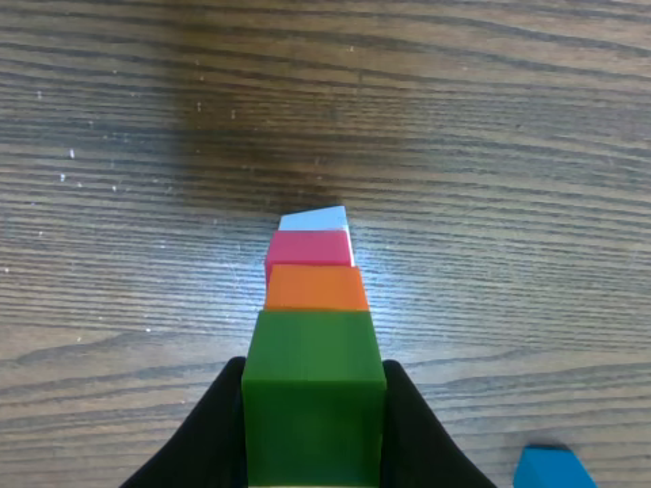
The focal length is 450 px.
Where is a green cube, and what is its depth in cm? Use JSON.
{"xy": [313, 359], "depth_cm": 8.7}
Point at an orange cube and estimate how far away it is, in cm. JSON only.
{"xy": [316, 288], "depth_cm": 11.4}
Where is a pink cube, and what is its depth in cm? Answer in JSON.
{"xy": [312, 250], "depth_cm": 13.8}
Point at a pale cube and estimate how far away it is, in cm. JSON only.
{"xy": [316, 221], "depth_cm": 16.7}
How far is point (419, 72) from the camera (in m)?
0.162
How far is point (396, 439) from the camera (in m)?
0.076
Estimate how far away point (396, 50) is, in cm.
15.9
